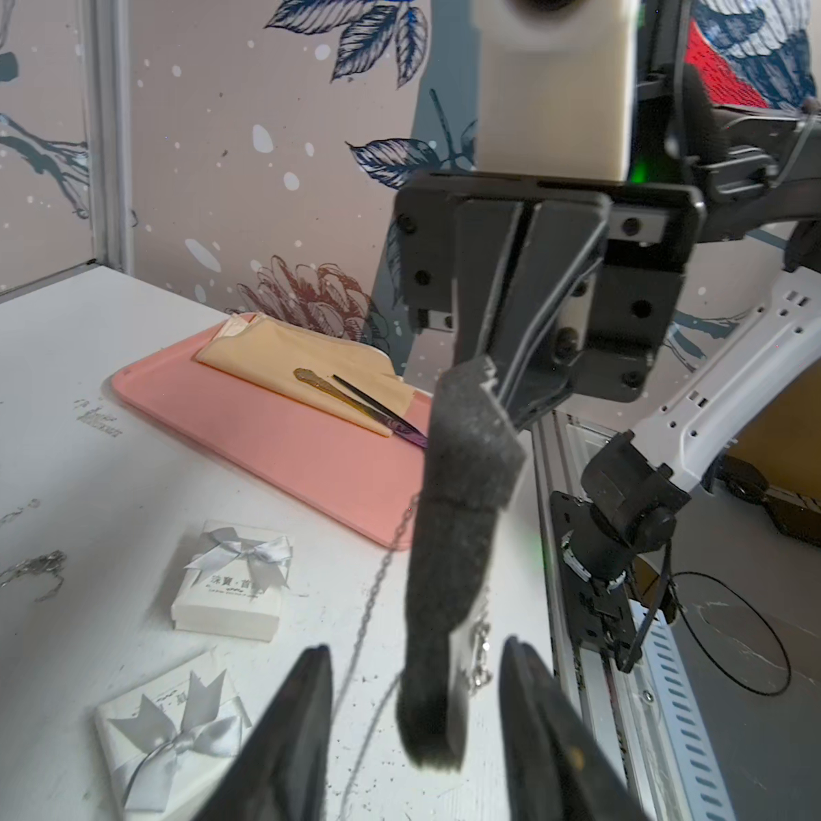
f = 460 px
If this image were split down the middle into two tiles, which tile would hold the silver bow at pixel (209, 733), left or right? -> Left.
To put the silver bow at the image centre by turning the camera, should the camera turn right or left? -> Left.
